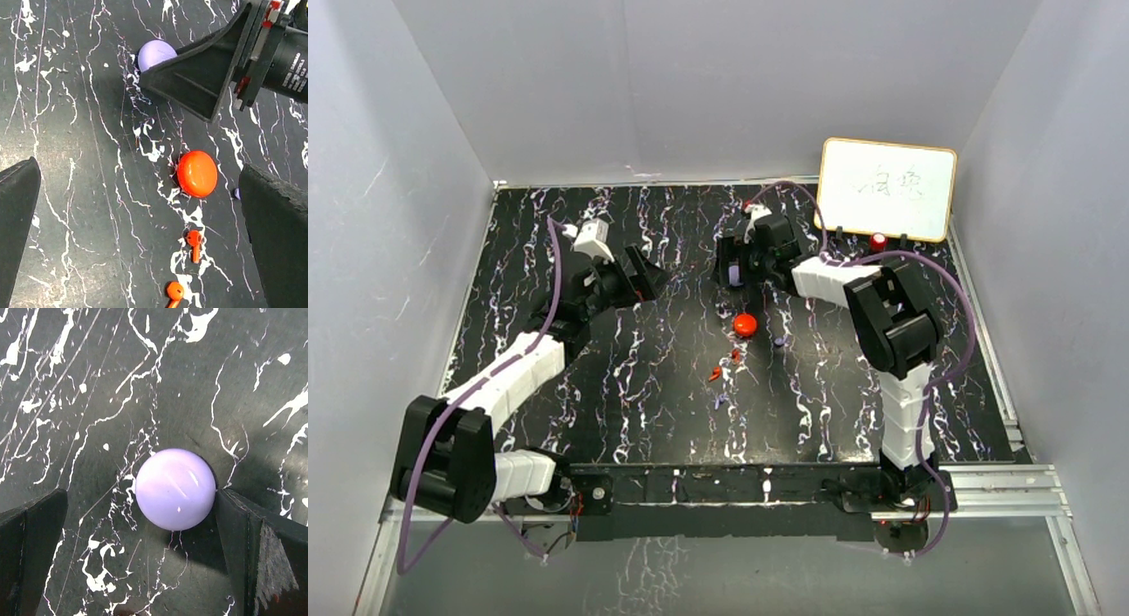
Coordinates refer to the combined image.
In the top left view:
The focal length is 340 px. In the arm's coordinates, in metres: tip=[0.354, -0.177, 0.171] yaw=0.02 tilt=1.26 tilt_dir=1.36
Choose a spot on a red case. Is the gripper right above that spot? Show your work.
Red case: pixel (197, 173)
Where the gripper would land: (24, 197)
Gap right in the image ≈ 0.165 m
Gap up in the image ≈ 0.033 m
Image right, in the arm's axes = (cos(yaw), sin(yaw)) = (cos(0.02), sin(0.02)) = (1.000, 0.020)
Image up, in the arm's axes = (-sin(yaw), cos(yaw)) = (-0.020, 1.000)
Move = gap right × image right + gap up × image up = 0.165 × (1.000, 0.020) + 0.033 × (-0.020, 1.000) = (0.164, 0.036) m
Goal = tip + move = (0.354, -0.177) + (0.164, 0.036) = (0.518, -0.141) m
Length of the move = √(0.164² + 0.036²) = 0.168 m
Lined up (within 0.02 m)? 0.168 ≥ 0.02, so no
